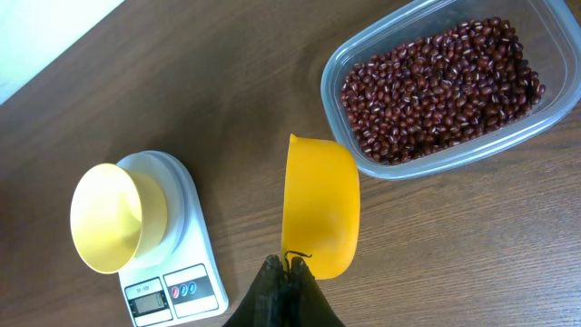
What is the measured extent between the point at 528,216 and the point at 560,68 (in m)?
0.118

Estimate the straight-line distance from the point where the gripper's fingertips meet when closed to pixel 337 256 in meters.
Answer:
0.020

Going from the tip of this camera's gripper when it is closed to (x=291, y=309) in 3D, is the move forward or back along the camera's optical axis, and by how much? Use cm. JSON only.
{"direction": "back", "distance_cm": 2.2}

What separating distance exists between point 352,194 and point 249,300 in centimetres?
5.5

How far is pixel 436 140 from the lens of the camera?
9.05 inches

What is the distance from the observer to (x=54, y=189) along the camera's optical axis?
20.00 inches

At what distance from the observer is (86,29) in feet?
1.622

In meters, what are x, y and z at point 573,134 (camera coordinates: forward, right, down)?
(0.230, 0.225, -0.022)

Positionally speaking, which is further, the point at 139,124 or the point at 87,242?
the point at 139,124

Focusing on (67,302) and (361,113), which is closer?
(361,113)

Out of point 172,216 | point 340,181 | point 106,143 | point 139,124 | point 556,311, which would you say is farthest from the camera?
point 106,143

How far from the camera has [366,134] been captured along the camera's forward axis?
24.5 centimetres

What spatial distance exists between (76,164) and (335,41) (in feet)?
1.506

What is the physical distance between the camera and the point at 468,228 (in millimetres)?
254

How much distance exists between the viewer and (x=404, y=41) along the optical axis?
240 millimetres

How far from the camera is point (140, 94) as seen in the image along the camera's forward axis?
436mm

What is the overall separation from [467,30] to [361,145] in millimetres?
126

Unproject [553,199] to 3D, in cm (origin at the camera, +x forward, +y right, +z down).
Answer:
(23.2, 21.1, 2.9)

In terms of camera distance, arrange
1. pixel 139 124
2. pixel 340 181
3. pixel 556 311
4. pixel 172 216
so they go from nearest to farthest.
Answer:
pixel 340 181 → pixel 556 311 → pixel 172 216 → pixel 139 124

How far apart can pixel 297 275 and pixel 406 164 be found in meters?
0.159

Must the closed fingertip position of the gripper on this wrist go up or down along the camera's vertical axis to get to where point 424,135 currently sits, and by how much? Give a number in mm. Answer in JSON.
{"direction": "up", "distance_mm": 56}

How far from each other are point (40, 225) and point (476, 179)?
2.184ft

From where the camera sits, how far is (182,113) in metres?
0.399

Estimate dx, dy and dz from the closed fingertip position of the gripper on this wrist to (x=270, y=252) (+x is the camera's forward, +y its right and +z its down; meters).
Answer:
(0.235, -0.019, 0.065)

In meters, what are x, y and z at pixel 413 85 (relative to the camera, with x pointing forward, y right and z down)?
(0.234, 0.100, -0.062)

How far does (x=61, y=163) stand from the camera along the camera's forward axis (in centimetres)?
50.6

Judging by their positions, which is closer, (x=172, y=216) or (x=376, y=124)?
(x=376, y=124)
